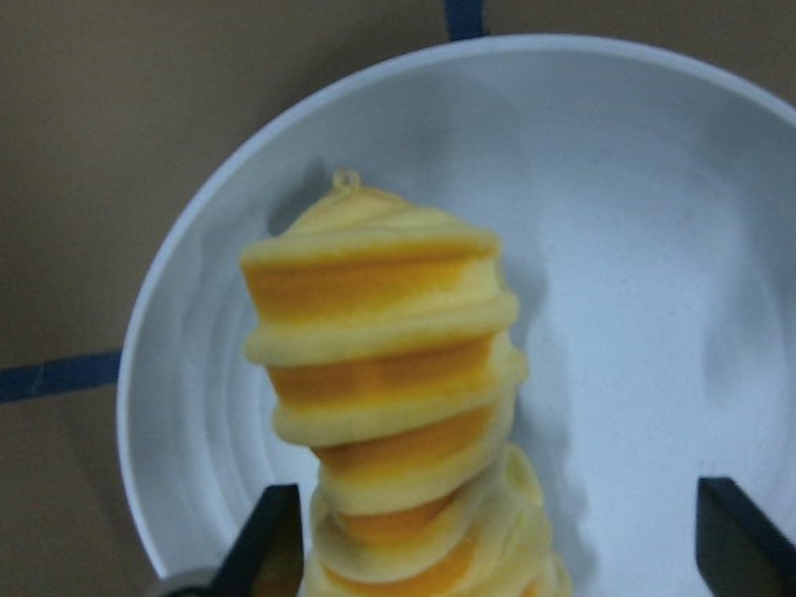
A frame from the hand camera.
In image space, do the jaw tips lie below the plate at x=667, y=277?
Yes

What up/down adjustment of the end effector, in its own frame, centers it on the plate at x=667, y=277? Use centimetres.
5.4 centimetres up

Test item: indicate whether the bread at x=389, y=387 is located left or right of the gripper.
Left

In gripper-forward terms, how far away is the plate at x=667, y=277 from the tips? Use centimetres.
1.4 centimetres

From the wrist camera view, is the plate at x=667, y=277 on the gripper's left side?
No

